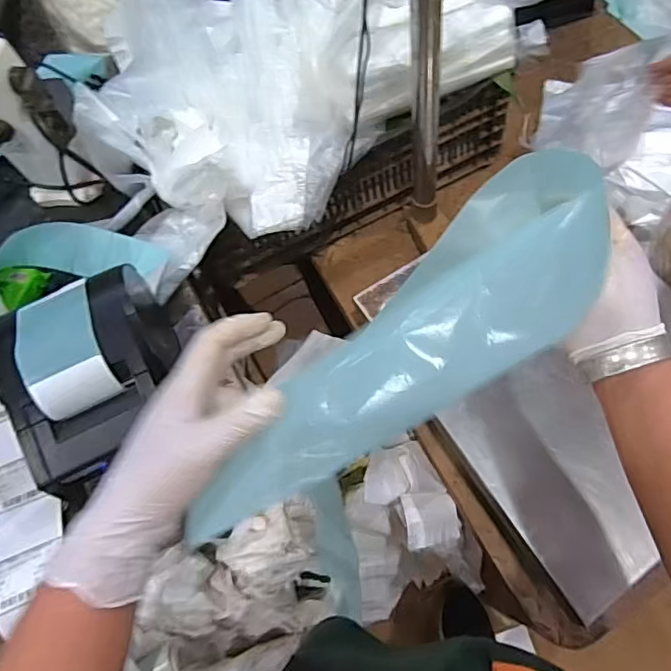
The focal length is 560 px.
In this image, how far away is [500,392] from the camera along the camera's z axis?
73.7cm

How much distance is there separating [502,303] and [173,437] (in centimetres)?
21.4

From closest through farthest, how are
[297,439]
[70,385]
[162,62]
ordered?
1. [297,439]
2. [70,385]
3. [162,62]

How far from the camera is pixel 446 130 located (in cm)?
89.1

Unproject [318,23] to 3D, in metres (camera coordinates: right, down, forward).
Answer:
(-0.027, -0.489, 0.815)

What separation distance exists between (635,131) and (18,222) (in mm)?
981

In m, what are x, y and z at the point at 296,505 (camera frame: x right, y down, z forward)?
(-0.045, 0.214, 0.775)

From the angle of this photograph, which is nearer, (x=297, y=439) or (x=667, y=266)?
(x=297, y=439)

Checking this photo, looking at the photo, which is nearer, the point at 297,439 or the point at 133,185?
the point at 297,439

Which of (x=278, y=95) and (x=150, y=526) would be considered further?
(x=278, y=95)

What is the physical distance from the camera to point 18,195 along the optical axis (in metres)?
0.91

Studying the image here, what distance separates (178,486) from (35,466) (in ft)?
1.07

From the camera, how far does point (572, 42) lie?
1123mm

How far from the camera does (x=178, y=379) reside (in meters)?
0.39

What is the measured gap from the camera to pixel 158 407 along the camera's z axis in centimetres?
37.9

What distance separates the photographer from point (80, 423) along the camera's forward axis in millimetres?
629

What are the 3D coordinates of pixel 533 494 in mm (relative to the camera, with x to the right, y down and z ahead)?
(249, 194, 703)

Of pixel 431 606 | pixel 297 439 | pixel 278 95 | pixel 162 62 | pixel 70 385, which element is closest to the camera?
pixel 297 439

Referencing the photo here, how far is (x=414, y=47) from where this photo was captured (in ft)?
2.01

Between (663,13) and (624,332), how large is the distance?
1.55m

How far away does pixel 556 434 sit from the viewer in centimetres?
71.0

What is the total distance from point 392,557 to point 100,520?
0.60 metres

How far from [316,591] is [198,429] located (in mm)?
678
